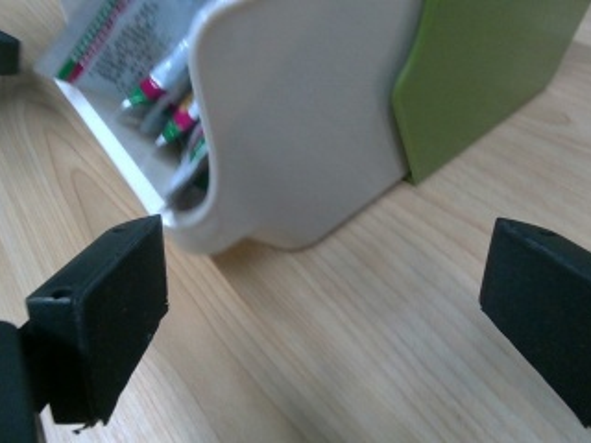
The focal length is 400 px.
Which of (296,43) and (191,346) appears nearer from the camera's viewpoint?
(296,43)

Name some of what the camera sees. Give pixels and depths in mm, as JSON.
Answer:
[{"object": "lid", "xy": [484, 74], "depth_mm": 170}, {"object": "tubes", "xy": [168, 83], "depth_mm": 158}, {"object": "white wall", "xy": [298, 120], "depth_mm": 118}]

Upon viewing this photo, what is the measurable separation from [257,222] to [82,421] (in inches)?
3.29

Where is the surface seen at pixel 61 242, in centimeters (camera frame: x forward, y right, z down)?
(18.7, -11.2, 1.0)

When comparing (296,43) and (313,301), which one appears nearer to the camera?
(296,43)

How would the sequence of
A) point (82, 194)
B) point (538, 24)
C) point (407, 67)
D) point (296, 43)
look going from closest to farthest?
point (296, 43), point (407, 67), point (538, 24), point (82, 194)

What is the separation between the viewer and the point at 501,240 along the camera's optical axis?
0.291 ft

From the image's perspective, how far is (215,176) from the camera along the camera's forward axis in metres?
0.110

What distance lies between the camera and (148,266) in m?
0.080

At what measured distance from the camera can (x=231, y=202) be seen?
121 millimetres

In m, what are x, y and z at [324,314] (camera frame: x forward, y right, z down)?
(0.158, 0.011, 0.037)

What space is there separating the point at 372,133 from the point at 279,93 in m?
0.052

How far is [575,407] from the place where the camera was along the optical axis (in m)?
0.072

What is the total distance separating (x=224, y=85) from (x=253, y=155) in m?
0.025

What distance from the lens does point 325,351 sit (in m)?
0.149

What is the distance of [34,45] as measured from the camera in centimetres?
31.4

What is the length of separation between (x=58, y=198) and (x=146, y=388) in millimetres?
119

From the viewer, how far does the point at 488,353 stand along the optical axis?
145mm
